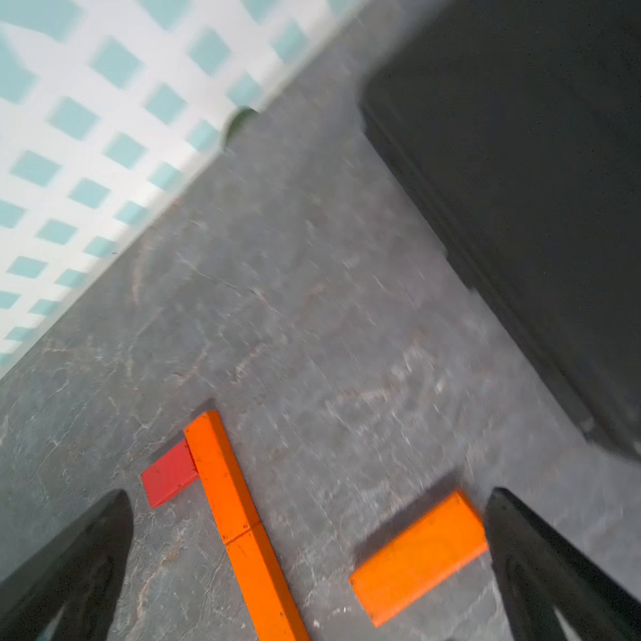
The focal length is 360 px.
Does reaching the orange block at x=442, y=543 mean moving the hand left or right?
A) left
B) right
B)
What's the forward offset of the orange block at x=442, y=543 from the fingertips along the tool axis?
A) 4.8 inches
B) 2.8 inches
B)
Depth reading at the red block at x=173, y=474?
A) 19.5 inches
B) 12.1 inches
C) 51.3 inches
D) 31.7 inches
B)
Side offset from my fingertips to the red block at x=173, y=474?
A) right 4.6 inches
B) left 4.6 inches
B)
Say whether I should move up or down, in my camera's view, to point at the orange block at x=442, y=543.
A) down
B) up
A)
